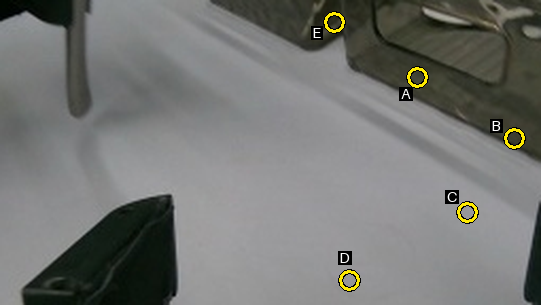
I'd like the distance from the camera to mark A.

258 mm

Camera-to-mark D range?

193 mm

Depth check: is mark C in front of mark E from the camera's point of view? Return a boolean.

true

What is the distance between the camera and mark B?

221 mm

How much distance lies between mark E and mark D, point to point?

201 mm

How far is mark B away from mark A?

64 mm

